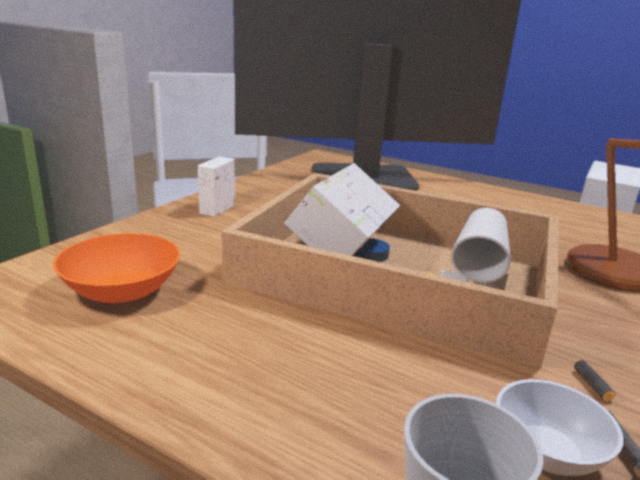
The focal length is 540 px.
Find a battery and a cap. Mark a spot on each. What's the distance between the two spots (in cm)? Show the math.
Battery: at (594, 380), depth: about 54.5 cm
Cap: at (374, 250), depth: about 78.6 cm
Offset across the image: about 23.7 cm
Depth offset = 78.6 - 54.5 = 24.1 cm
Total distance = sqrt(offset across the image^2 + depth offset^2) = sqrt(23.7^2 + 24.1^2) = 33.8 cm
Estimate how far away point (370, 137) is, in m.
1.114
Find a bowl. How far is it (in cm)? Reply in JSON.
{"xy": [117, 266], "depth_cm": 71.6}
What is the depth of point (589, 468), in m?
0.413
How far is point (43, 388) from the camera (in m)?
0.518
